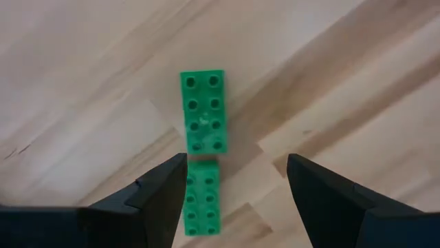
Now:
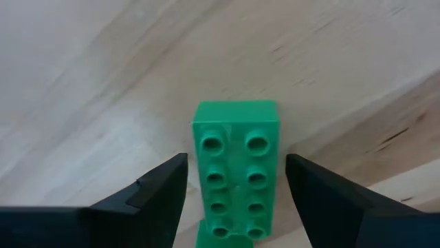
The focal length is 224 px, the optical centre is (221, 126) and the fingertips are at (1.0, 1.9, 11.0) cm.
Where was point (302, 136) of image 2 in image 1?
[239, 92]
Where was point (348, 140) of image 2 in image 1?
[265, 93]
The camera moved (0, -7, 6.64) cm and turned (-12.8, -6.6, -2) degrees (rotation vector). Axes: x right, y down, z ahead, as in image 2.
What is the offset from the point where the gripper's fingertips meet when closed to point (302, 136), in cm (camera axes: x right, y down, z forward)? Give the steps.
In image 1: (239, 92)
Lens distortion: small
Corrected for the turn = (239, 92) rotated by (12.8, 6.6, 2) degrees = (270, 38)
Disparity in y = 38 - 136 = -98 px
Pixels from centre = 38 - 126 = -88 px
Depth = (focal length * move down - pixels from centre * move ahead) / disparity = (224 * (-7) - (-88) * 6.64) / (-98) = (-1568 - (-584.32)) / (-98) = -983.68 / (-98) = 10.0 cm
Right of the camera = (x - centre x) * depth / focal length = (302 - 221) * 10.0 / 224 = 3.6 cm
Down from the camera = (y - centre y) * depth / focal length = (136 - 126) * 10.0 / 224 = 0.4 cm
Offset = (right, down, depth) - fingertips = (3.6, 0.4, 10.0) - (1.0, 1.9, 11.0) = (2.6, -1.5, -1.0) cm
Between the fingers? maybe
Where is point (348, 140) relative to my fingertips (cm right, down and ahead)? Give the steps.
In image 1: (265, 93)
Lens distortion: small
Corrected for the turn = (265, 93) rotated by (12.8, 6.6, 2) degrees = (298, 39)
Disparity in y = 39 - 140 = -101 px
Pixels from centre = 39 - 126 = -87 px
Depth = (focal length * move down - pixels from centre * move ahead) / disparity = (224 * (-7) - (-87) * 6.64) / (-101) = (-1568 - (-577.68)) / (-101) = -990.32 / (-101) = 9.8 cm
Right of the camera = (x - centre x) * depth / focal length = (348 - 221) * 9.8 / 224 = 5.6 cm
Down from the camera = (y - centre y) * depth / focal length = (140 - 126) * 9.8 / 224 = 0.6 cm
Offset = (right, down, depth) - fingertips = (5.6, 0.6, 9.8) - (1.0, 1.9, 11.0) = (4.6, -1.3, -1.2) cm
Between the fingers? maybe
